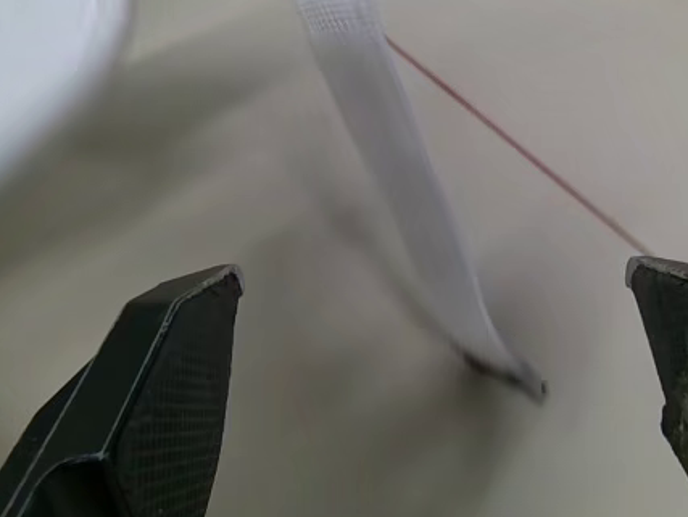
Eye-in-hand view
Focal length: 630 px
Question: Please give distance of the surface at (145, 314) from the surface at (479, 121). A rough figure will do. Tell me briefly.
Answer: roughly 175 mm

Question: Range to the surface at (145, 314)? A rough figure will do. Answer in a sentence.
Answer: It's 77 mm away.

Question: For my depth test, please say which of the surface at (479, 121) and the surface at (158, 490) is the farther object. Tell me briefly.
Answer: The surface at (479, 121), I'd say.

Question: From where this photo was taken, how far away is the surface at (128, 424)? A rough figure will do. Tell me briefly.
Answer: Looks like 64 mm.

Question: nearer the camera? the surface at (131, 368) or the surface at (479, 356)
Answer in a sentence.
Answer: The surface at (131, 368) is closer.

